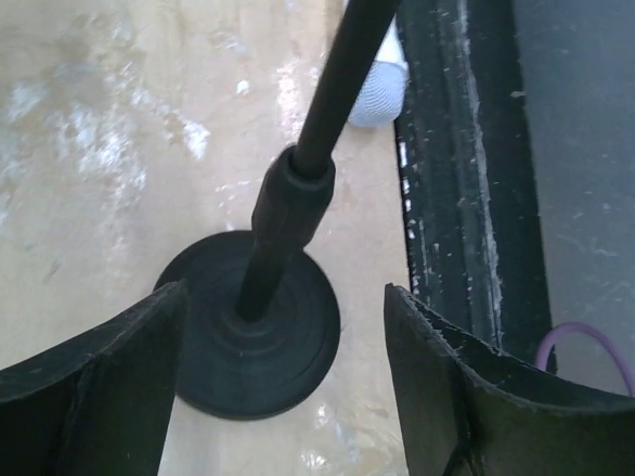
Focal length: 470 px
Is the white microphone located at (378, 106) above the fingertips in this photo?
Yes.
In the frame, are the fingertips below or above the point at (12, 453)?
Above.
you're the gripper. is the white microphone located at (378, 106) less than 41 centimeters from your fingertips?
Yes.
